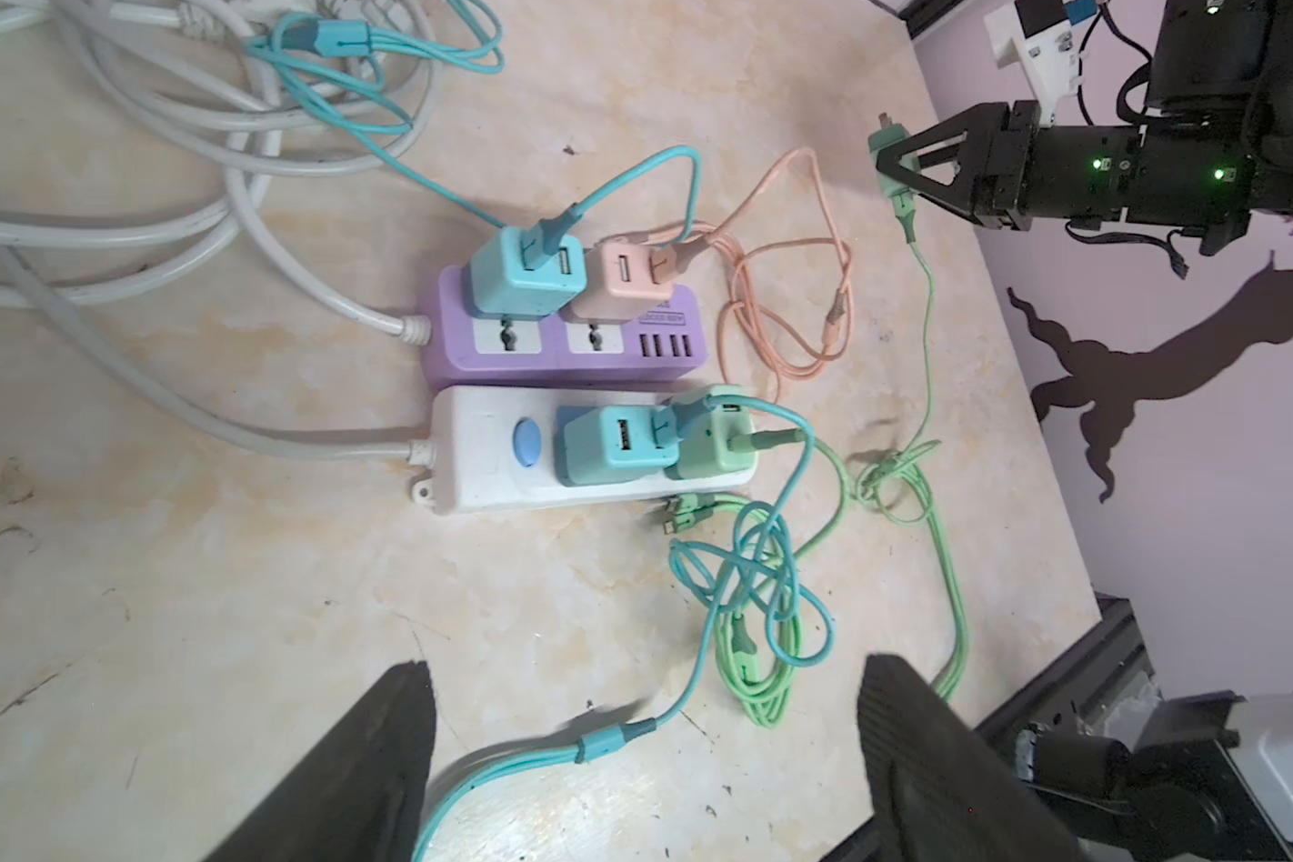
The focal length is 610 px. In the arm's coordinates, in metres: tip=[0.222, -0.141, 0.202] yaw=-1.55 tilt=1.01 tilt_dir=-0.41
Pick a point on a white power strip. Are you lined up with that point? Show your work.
White power strip: at (488, 454)
Where the gripper would land if lowered straight down: (365, 661)
Gap right in the image ≈ 0.033 m
Gap up in the image ≈ 0.077 m
Image right, in the arm's axes = (cos(yaw), sin(yaw)) = (cos(-1.55), sin(-1.55)) = (0.021, -1.000)
Image up, in the arm's axes = (-sin(yaw), cos(yaw)) = (1.000, 0.021)
Move = gap right * image right + gap up * image up = 0.033 * (0.021, -1.000) + 0.077 * (1.000, 0.021) = (0.078, -0.031) m
Target = tip + move = (0.222, -0.141) + (0.078, -0.031) = (0.300, -0.172) m
Length of the move = sqrt(0.078^2 + (-0.031)^2) = 0.084 m
Lined up (within 0.02 m)? 0.084 >= 0.02, so no
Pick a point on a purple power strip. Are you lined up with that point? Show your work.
Purple power strip: at (458, 340)
Where the gripper would land if lowered straight down: (365, 661)
Gap right in the image ≈ 0.013 m
Gap up in the image ≈ 0.124 m
Image right, in the arm's axes = (cos(yaw), sin(yaw)) = (cos(-1.55), sin(-1.55)) = (0.021, -1.000)
Image up, in the arm's axes = (-sin(yaw), cos(yaw)) = (1.000, 0.021)
Move = gap right * image right + gap up * image up = 0.013 * (0.021, -1.000) + 0.124 * (1.000, 0.021) = (0.124, -0.010) m
Target = tip + move = (0.222, -0.141) + (0.124, -0.010) = (0.346, -0.151) m
Length of the move = sqrt(0.124^2 + (-0.010)^2) = 0.124 m
Lined up (within 0.02 m)? 0.124 >= 0.02, so no
